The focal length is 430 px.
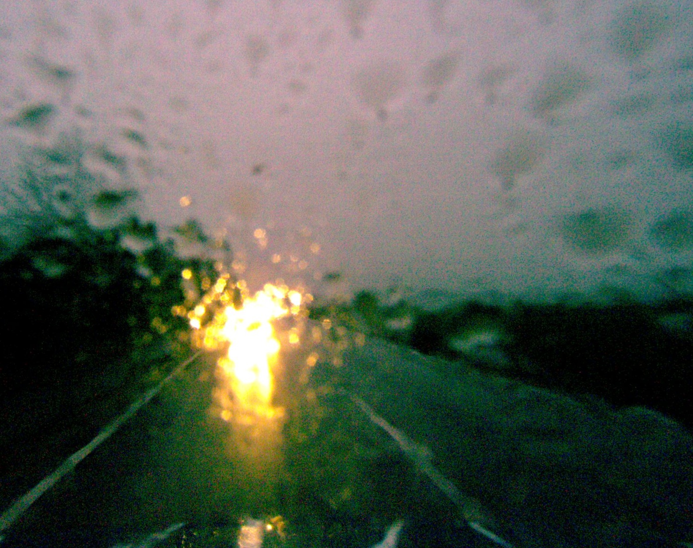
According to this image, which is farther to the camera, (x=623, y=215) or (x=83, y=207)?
(x=83, y=207)

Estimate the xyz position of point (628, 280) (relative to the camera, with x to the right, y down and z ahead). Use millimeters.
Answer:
(1381, 50, 2546)

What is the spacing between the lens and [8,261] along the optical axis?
1288cm

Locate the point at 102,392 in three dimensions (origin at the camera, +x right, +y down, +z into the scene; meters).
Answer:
(-5.24, 2.54, 8.18)

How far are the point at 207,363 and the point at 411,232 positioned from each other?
1022 centimetres

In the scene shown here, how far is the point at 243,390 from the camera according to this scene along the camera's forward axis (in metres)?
7.79

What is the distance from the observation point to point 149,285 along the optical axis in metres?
27.6

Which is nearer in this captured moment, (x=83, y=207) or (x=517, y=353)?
(x=517, y=353)

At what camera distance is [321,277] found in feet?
8.22

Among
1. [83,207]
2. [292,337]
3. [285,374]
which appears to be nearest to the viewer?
[285,374]

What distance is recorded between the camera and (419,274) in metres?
2.61

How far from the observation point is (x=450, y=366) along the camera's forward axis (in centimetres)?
1393

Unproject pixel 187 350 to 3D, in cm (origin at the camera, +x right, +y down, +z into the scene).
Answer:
(-612, 292, 1530)

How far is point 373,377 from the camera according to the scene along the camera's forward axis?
9234 mm

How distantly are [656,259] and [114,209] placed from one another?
29534mm

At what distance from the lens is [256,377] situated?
8966mm

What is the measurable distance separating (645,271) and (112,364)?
13.7 meters

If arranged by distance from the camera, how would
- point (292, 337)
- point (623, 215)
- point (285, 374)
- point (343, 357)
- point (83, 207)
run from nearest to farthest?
point (623, 215) < point (285, 374) < point (343, 357) < point (292, 337) < point (83, 207)

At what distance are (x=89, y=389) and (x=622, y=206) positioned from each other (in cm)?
967

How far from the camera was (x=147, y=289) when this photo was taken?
27.6 metres

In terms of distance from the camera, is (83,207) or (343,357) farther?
(83,207)

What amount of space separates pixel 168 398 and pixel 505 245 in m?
6.43

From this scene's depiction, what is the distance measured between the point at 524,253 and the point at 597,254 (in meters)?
0.32
